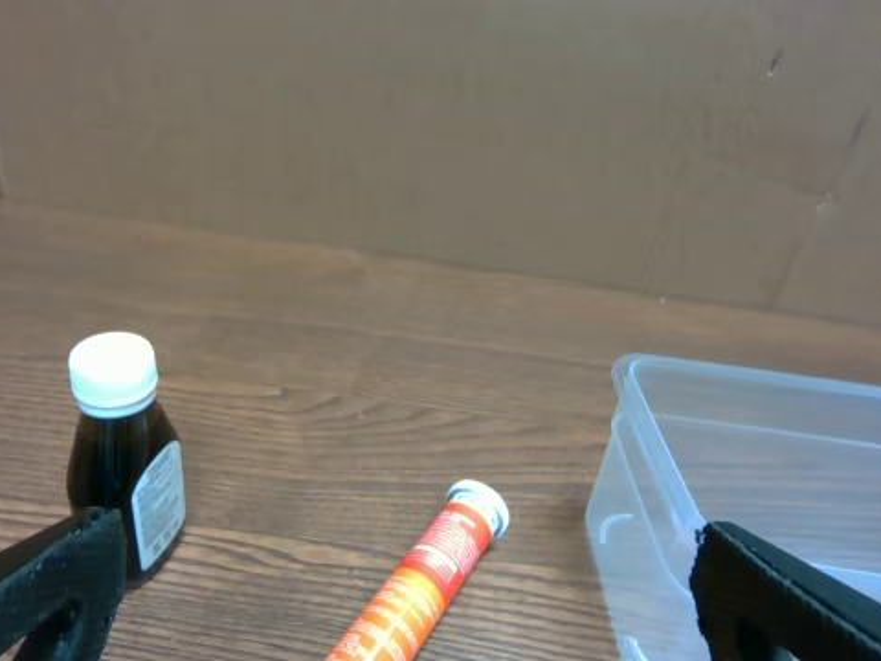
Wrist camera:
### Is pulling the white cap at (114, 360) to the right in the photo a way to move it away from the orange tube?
no

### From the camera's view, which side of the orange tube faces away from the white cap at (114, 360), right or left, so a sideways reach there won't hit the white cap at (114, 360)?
right

